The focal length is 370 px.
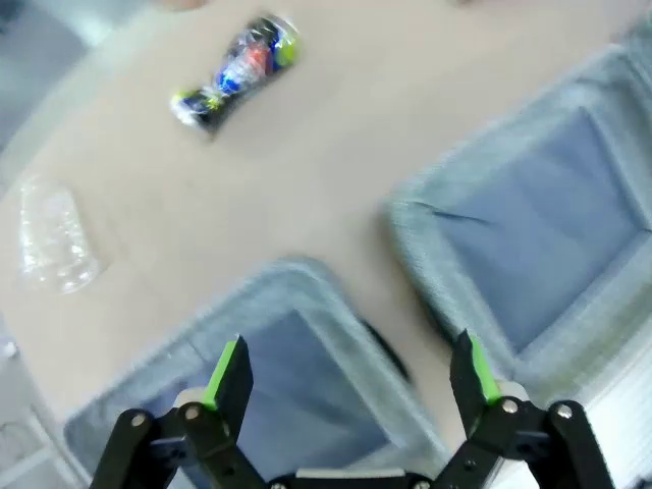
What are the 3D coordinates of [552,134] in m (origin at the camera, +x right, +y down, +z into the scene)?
(0.206, -0.107, 0.290)

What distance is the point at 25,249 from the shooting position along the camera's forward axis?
0.33 m

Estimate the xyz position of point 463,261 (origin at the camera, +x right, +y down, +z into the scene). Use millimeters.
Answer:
(110, 9, 294)

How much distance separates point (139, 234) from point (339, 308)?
0.707ft

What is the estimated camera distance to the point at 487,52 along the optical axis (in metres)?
0.30

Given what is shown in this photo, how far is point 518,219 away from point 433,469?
223 mm

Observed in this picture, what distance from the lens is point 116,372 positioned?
0.32 m

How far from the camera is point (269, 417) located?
1.018ft

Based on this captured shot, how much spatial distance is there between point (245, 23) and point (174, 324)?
0.30 meters

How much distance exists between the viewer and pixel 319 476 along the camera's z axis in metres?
0.07

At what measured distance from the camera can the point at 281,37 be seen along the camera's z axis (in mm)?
262

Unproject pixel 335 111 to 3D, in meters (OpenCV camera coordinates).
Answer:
(0.004, -0.120, 0.306)

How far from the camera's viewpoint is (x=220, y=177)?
0.31 meters

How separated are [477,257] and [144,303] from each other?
30.4 centimetres

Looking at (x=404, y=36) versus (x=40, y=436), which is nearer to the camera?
(x=404, y=36)

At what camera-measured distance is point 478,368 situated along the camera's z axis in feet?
0.37

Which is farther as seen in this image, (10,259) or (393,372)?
(10,259)

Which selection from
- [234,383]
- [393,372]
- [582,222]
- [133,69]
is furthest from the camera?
[133,69]

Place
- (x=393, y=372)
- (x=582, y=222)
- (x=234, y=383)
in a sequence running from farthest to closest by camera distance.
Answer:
(x=582, y=222) > (x=393, y=372) > (x=234, y=383)

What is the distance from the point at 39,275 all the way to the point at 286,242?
0.967ft

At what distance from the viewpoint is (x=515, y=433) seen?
0.275ft

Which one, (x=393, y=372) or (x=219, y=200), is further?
(x=219, y=200)

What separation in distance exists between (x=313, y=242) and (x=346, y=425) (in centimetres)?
16.6
